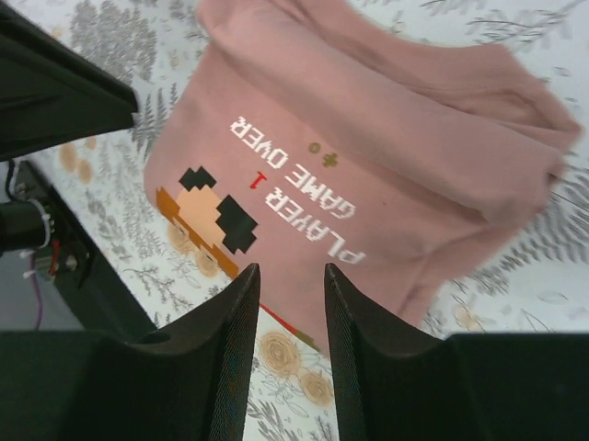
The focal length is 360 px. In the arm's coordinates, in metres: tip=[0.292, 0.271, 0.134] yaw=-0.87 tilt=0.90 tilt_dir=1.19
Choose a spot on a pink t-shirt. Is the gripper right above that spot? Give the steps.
Pink t-shirt: pixel (324, 140)
Spot straight below the gripper: (358, 245)
Gap right in the image: about -0.028 m
Gap up in the image: about 0.064 m
Image right, in the arm's axes = (cos(yaw), sin(yaw)) = (cos(-0.87), sin(-0.87)) = (0.645, -0.764)
Image up, in the arm's axes = (-sin(yaw), cos(yaw)) = (0.764, 0.645)
Move = gap right * image right + gap up * image up = -0.028 * (0.645, -0.764) + 0.064 * (0.764, 0.645) = (0.031, 0.063) m
New position = tip + move = (0.292, 0.271) + (0.031, 0.063) = (0.323, 0.334) m
Length of the move = sqrt(0.031^2 + 0.063^2) = 0.070 m
Lined up (within 0.02 m)? 0.070 >= 0.02, so no
